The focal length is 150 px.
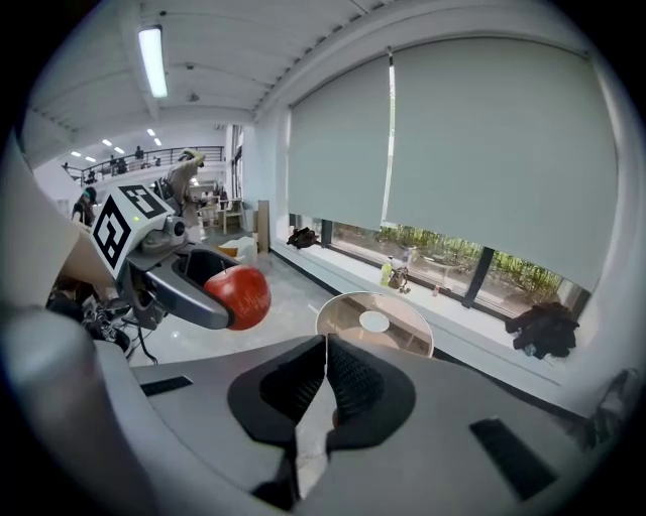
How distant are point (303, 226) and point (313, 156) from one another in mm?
1334

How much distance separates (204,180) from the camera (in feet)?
21.14

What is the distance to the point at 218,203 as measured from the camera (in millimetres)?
4327

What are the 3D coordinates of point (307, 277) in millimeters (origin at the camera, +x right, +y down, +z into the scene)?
(-269, 292, 2402)

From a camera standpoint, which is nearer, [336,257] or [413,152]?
[413,152]

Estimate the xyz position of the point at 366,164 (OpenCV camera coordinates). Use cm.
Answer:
(45.0, -100.2, 142.4)

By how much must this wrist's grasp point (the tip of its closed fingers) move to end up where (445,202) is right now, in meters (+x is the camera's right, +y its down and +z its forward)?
(0.995, -0.521, 0.897)

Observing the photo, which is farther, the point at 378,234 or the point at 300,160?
the point at 300,160

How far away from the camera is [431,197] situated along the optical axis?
107.7 centimetres

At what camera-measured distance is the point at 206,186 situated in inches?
256.99

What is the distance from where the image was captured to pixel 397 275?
1250 mm

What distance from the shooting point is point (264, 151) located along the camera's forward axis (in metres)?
2.61

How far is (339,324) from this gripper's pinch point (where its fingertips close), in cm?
81.2

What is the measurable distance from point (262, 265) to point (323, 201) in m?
1.63

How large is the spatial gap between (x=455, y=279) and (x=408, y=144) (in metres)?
1.34

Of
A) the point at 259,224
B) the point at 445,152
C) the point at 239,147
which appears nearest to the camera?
the point at 445,152

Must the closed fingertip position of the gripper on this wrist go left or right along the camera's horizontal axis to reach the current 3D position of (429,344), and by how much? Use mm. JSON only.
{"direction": "right", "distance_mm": 577}

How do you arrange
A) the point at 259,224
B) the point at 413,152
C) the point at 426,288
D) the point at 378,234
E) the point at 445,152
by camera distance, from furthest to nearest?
1. the point at 259,224
2. the point at 378,234
3. the point at 426,288
4. the point at 413,152
5. the point at 445,152

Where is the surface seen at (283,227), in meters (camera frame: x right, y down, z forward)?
(-0.820, -0.643, 2.942)

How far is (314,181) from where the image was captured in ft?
6.86

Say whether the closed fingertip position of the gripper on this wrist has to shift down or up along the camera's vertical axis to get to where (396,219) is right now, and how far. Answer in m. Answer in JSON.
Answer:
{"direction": "up", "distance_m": 0.441}

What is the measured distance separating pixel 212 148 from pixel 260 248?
7.98 metres

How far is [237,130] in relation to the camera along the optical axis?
557.5cm

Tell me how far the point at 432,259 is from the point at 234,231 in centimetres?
448.1

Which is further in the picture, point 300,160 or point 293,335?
point 300,160

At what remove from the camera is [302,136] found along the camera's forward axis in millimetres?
2044

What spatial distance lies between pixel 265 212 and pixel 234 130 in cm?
719.5
